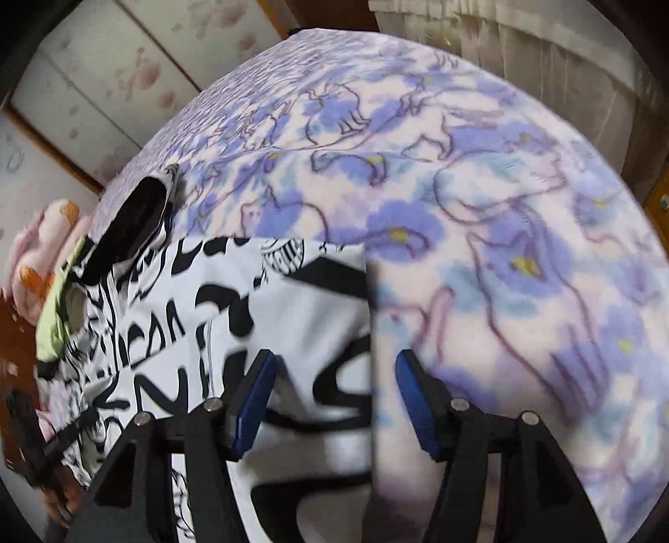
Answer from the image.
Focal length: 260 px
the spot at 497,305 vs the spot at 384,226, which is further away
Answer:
The spot at 384,226
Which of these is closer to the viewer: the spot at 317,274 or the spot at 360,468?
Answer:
The spot at 360,468
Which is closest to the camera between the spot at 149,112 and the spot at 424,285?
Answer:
The spot at 424,285
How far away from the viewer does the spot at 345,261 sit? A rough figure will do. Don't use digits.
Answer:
Thirteen centimetres
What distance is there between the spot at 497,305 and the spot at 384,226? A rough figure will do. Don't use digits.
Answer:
Eight centimetres
